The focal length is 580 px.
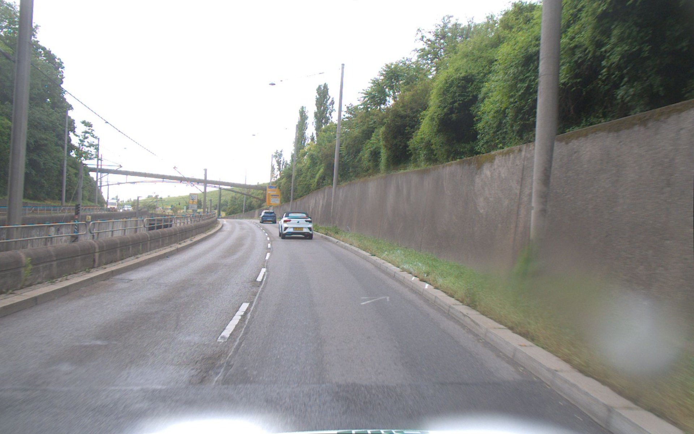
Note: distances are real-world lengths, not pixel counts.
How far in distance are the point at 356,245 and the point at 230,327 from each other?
663 inches

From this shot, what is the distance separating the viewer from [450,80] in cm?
1765

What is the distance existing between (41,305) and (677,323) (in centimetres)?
870

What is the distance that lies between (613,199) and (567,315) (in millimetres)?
1802

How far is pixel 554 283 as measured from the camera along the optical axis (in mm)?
8941

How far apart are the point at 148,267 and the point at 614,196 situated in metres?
11.6

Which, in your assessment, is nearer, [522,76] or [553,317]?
[553,317]

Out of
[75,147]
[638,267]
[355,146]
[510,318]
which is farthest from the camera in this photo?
[75,147]

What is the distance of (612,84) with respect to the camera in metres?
10.6

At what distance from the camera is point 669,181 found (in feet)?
21.1

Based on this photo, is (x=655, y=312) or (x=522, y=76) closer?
(x=655, y=312)

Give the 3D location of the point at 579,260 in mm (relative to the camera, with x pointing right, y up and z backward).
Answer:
(3200, -638, -8248)

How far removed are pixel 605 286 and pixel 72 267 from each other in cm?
999

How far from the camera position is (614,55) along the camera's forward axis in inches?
376

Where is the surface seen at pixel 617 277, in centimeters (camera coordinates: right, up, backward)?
(328, -75, -721)

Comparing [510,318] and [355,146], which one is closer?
[510,318]

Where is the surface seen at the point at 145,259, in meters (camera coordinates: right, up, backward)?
(-5.68, -1.20, -16.04)

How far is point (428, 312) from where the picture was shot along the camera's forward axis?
29.9 feet

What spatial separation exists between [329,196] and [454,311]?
37.6 m

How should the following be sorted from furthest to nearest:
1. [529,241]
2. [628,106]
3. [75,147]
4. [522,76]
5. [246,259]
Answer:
[75,147], [246,259], [522,76], [628,106], [529,241]

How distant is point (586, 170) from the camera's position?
8.43 m

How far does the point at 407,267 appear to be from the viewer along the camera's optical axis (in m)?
14.5

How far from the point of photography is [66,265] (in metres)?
11.6
